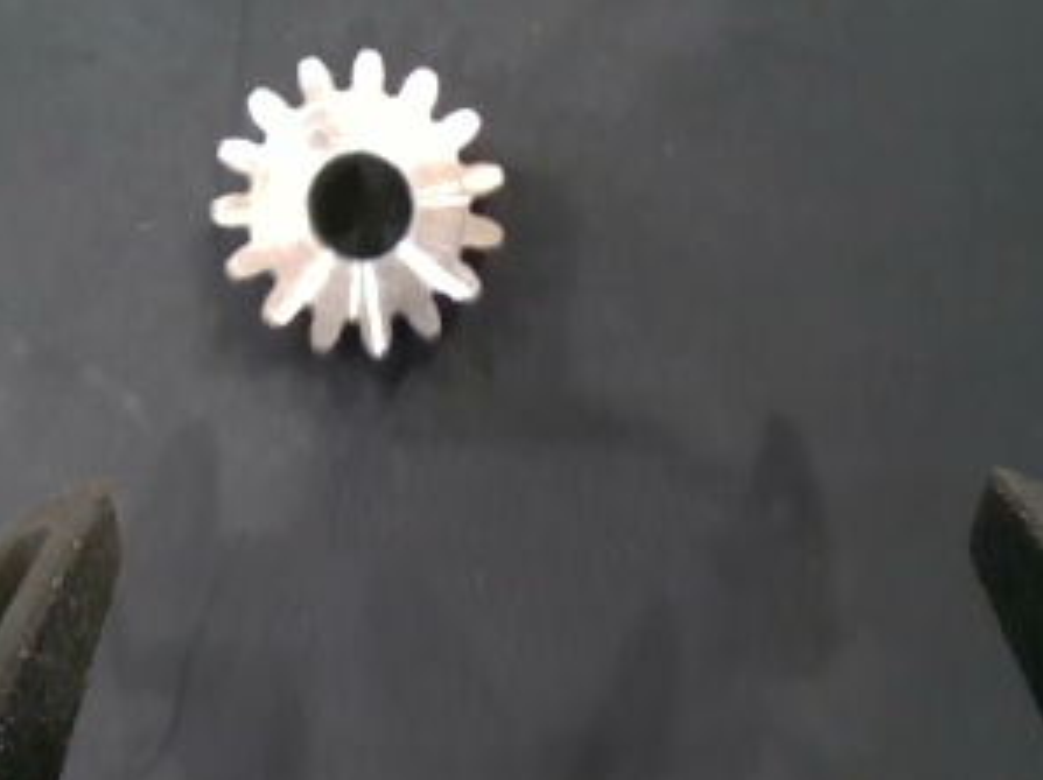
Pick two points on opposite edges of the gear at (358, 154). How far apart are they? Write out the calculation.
Physical size ≈ 3.9 cm
Edge pixels: (358, 57), (358, 334)
Apparent size = 334 - 57 = 277 px
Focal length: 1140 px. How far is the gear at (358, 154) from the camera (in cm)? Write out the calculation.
Depth = focal length · physical size / apparent size = 1140 · 3.9 / 277 = 16.1 cm
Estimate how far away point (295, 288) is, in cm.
16.8
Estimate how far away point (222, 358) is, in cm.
19.4
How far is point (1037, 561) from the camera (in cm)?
11.3
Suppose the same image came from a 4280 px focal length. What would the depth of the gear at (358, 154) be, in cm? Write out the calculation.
Depth = focal length · physical size / apparent size = 4280 · 3.9 / 277 = 60.3 cm
